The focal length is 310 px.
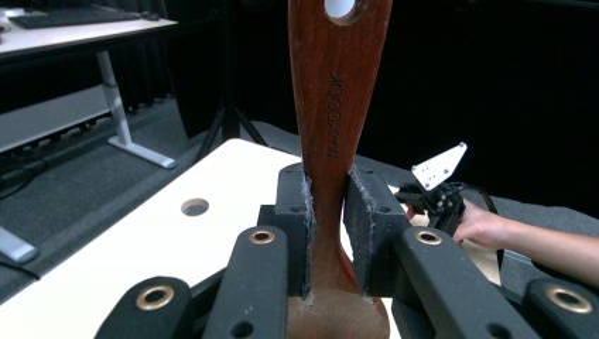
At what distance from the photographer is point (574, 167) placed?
130.9 cm

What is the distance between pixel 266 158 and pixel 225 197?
157 millimetres

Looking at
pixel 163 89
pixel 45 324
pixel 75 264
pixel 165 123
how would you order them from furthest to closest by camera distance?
pixel 163 89, pixel 165 123, pixel 75 264, pixel 45 324

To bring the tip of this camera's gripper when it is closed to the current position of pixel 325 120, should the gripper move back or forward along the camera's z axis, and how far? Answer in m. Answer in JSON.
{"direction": "back", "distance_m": 0.030}

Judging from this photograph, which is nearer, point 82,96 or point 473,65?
point 473,65

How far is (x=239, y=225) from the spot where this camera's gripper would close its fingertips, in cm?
44.2

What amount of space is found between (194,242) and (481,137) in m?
1.344

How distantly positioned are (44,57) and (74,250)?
761 mm

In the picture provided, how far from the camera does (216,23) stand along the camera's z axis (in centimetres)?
139.7

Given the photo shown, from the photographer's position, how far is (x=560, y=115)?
4.000 feet

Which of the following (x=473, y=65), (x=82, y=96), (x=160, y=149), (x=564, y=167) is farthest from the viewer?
(x=160, y=149)

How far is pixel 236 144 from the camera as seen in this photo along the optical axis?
29.31 inches

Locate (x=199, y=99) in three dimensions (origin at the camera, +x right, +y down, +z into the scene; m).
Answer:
(-0.526, -0.370, 1.614)

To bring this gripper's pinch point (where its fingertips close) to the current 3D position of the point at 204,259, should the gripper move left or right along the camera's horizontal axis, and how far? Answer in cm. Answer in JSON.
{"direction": "left", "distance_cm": 15.5}

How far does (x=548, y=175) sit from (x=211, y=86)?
1671 mm

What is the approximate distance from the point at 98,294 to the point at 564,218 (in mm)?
2093

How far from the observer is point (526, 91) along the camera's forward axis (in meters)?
1.214

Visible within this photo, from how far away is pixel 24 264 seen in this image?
115.8cm

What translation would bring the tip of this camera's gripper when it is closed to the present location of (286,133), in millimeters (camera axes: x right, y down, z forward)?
(-102, -253, 1969)

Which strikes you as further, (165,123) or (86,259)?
(165,123)

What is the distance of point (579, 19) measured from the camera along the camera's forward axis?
3.453ft

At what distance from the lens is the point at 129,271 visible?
0.436 meters

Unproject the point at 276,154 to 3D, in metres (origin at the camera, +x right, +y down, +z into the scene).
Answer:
(-0.056, -0.036, 0.726)

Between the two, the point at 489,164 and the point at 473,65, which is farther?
the point at 489,164

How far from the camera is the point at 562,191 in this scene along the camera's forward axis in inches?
54.37

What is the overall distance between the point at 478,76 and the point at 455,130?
25.1cm

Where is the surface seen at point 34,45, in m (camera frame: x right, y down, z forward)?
(-0.758, -0.354, 0.871)
